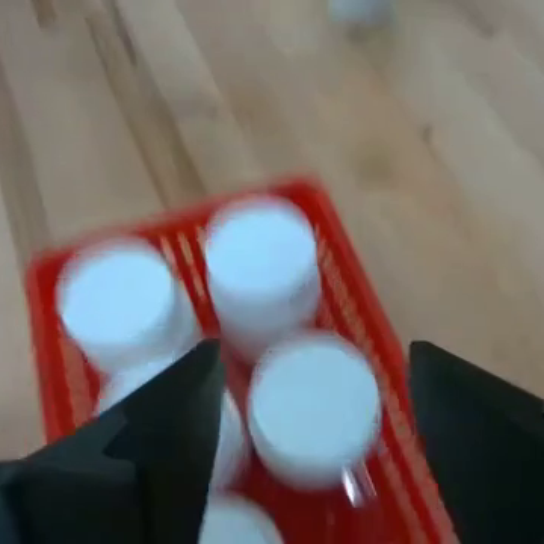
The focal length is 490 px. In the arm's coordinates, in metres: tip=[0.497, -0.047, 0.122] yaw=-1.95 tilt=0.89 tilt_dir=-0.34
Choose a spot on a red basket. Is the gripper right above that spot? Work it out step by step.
Red basket: at (401, 516)
Going straight down, the gripper lands at: (316, 401)
Gap right in the picture: about 0.032 m
Gap up in the picture: about -0.023 m
Picture right, in the arm's axes = (cos(yaw), sin(yaw)) = (cos(-1.95), sin(-1.95)) = (-0.370, -0.929)
Picture up, in the arm's axes = (-sin(yaw), cos(yaw)) = (0.929, -0.370)
Move = gap right * picture right + gap up * picture up = 0.032 * (-0.370, -0.929) + (-0.023) * (0.929, -0.370) = (-0.033, -0.021) m
Target = tip + move = (0.497, -0.047) + (-0.033, -0.021) = (0.464, -0.068) m
Distance to move = sqrt((-0.033)^2 + (-0.021)^2) = 0.039 m
Lined up (within 0.02 m)? 0.039 >= 0.02, so no
